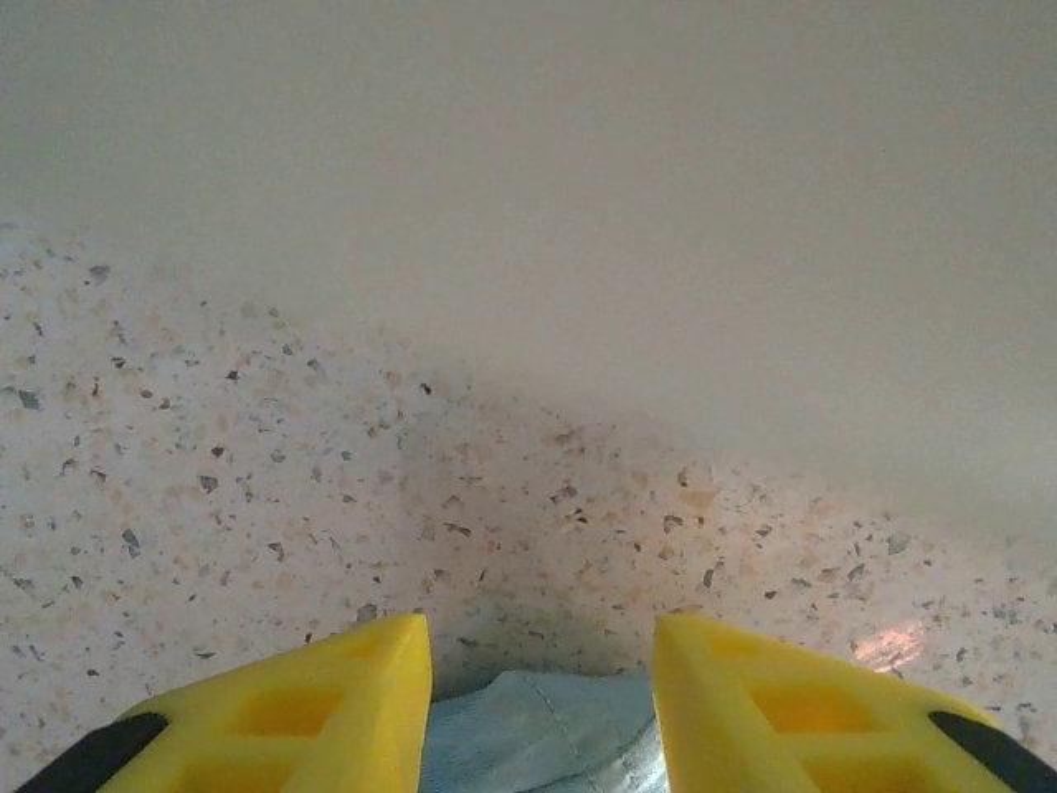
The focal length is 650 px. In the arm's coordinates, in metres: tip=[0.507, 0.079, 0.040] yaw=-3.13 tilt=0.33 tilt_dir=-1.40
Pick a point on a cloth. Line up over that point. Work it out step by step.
Cloth: pixel (540, 734)
Where the gripper would land: (547, 573)
Error right in the image ≈ 0.000 m
Error up in the image ≈ -0.024 m
Image right, in the arm's axes = (cos(yaw), sin(yaw)) = (cos(-3.13), sin(-3.13)) = (-1.000, -0.012)
Image up, in the arm's axes = (-sin(yaw), cos(yaw)) = (0.012, -1.000)
Move = error right × image right + error up × image up = 0.000 × (-1.000, -0.012) + (-0.024) × (0.012, -1.000) = (0.000, 0.024) m
New position = tip + move = (0.507, 0.079) + (0.000, 0.024) = (0.507, 0.103) m
Distance to move = √(0.000² + 0.024²) = 0.024 m
Already lined up (within 0.02 m)? 0.024 ≥ 0.02, so no
